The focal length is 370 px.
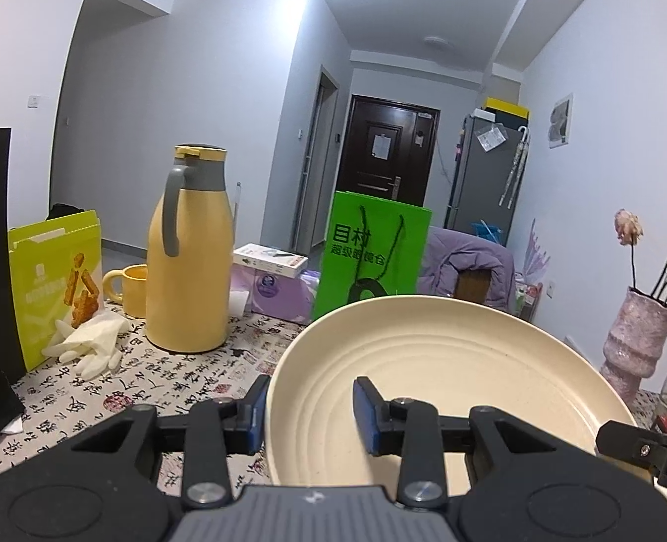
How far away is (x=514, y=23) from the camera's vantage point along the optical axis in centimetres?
222.1

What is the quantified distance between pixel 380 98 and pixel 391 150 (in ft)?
2.453

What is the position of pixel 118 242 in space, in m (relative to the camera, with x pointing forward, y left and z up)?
(3.290, 2.165, 0.314)

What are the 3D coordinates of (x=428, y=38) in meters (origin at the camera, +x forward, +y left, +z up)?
(3.427, -1.072, 2.582)

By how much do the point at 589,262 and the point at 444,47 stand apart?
3250mm

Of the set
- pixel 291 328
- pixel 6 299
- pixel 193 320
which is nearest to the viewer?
pixel 6 299

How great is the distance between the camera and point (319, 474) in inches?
4.95

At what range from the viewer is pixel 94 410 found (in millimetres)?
363

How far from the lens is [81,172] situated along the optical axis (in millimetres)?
3229

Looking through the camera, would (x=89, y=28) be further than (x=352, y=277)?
Yes

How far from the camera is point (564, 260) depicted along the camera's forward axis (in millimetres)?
1767

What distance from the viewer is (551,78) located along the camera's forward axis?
2.204m

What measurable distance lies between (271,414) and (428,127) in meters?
5.083

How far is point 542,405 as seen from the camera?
179 millimetres

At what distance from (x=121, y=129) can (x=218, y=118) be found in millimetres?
1129

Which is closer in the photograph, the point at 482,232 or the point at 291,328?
the point at 291,328

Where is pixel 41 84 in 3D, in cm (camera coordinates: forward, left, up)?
(173.8, 200.7, 136.5)

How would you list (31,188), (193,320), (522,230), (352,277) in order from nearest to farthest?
1. (193,320)
2. (352,277)
3. (31,188)
4. (522,230)

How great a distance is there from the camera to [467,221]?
10.086 feet

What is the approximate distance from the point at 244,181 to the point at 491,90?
275.0cm

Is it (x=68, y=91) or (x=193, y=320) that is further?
(x=68, y=91)

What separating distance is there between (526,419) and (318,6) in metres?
3.666

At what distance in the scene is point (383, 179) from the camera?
491.6 cm
